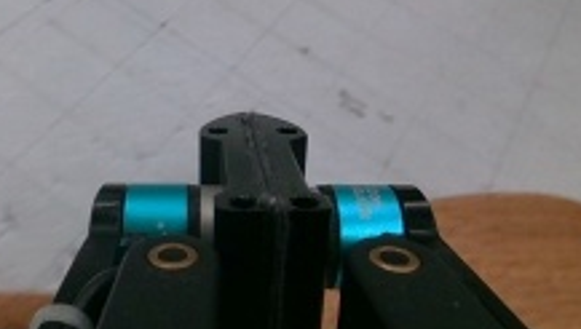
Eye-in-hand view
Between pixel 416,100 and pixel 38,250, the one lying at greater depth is pixel 416,100.
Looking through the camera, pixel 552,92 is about 0.186 m away.
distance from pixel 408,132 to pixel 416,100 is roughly 0.012 m
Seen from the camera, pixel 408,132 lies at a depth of 0.162 m.
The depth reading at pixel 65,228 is 0.121 m.
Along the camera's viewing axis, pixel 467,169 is 0.161 m out.
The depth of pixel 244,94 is 0.154 m.
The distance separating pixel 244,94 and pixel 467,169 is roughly 0.061 m.
